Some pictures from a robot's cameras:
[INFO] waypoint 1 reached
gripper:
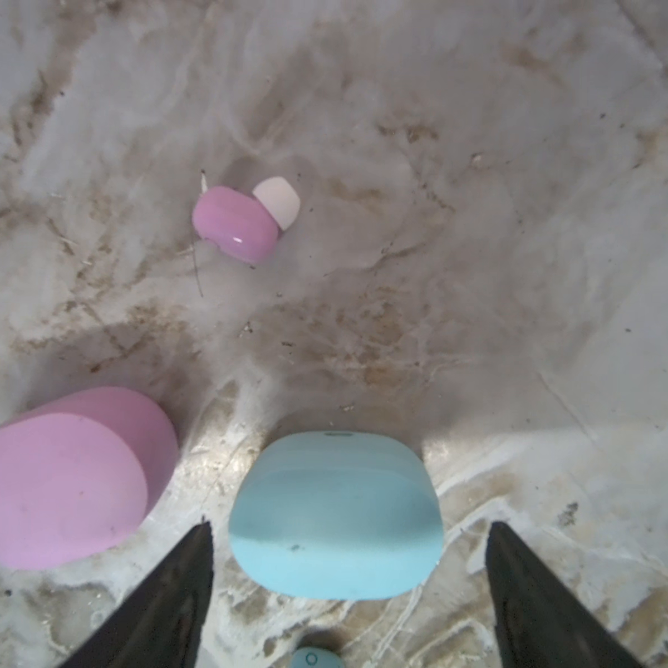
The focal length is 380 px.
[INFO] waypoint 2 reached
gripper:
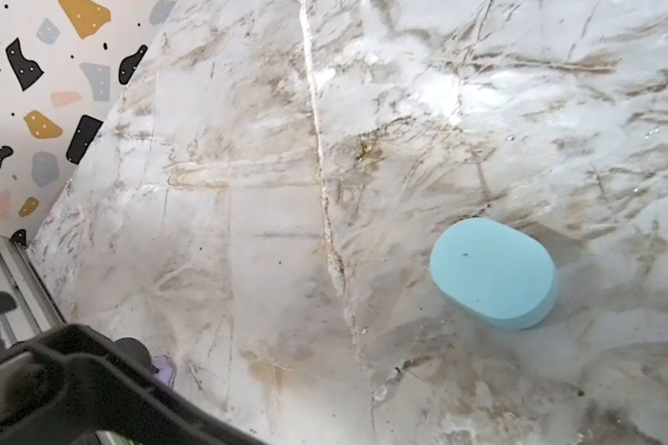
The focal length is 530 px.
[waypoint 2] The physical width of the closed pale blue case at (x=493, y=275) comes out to 1.7 inches.
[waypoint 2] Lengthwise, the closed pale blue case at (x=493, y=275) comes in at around 2.3 inches.
